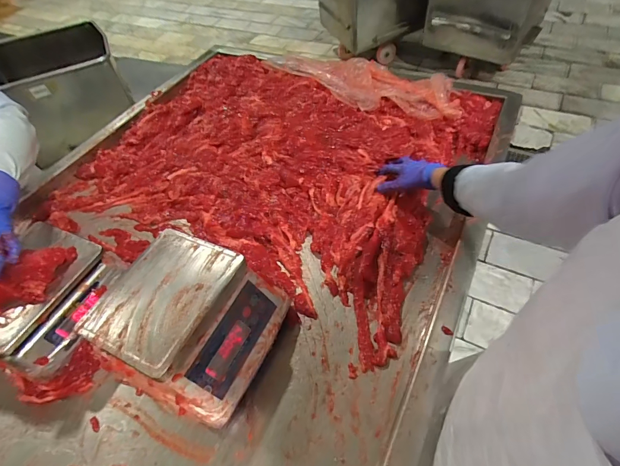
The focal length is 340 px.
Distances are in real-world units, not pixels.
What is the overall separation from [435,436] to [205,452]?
1.102 feet

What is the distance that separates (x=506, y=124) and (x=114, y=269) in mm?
904

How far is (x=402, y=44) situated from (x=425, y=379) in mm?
2497

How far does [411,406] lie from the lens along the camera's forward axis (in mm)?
468

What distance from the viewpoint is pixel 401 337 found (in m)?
0.57

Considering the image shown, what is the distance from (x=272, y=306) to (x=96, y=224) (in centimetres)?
53.2

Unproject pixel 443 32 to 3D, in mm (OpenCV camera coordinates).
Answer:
(804, -1203, 2029)

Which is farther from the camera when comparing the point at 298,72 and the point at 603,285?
the point at 298,72

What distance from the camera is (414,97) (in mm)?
871

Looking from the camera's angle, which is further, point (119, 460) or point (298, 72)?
point (298, 72)

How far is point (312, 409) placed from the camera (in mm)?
512

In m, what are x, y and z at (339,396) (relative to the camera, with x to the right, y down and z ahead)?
(0.046, 0.251, 0.519)

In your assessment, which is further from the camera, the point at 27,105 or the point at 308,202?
the point at 27,105

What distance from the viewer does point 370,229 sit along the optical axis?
0.68m

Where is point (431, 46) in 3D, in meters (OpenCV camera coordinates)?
(0.786, -1.209, 2.188)

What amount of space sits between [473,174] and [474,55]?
2.02 metres

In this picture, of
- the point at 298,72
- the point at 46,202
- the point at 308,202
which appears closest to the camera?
the point at 308,202

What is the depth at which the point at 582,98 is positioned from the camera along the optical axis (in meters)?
2.07

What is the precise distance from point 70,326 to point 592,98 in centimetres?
277.4

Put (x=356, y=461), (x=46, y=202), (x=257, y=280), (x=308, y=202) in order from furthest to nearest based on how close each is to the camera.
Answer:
(x=46, y=202) → (x=308, y=202) → (x=257, y=280) → (x=356, y=461)

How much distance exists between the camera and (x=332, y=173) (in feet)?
2.58

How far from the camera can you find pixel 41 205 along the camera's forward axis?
836mm

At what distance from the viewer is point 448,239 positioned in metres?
0.67
